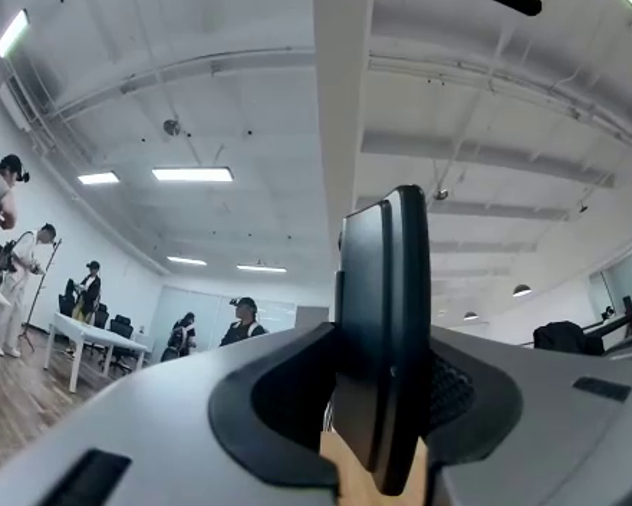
Measured from the camera, the farther of the spot at pixel (500, 176) and the spot at pixel (489, 115) is the spot at pixel (500, 176).
The depth at the spot at pixel (303, 141) is 2.91 m.
The spot at pixel (303, 229) has a depth from the camera of 5.10 m.
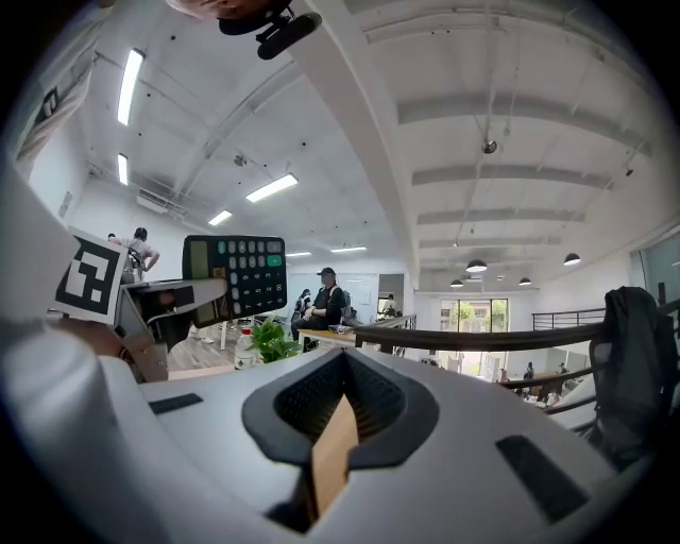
Measured from the camera, the farther of the spot at pixel (370, 300) and the calculator at (236, 277) is the spot at pixel (370, 300).
The depth at the spot at pixel (221, 345) is 2.49 m.
The spot at pixel (358, 131) has a depth from the camera of 0.83 m.
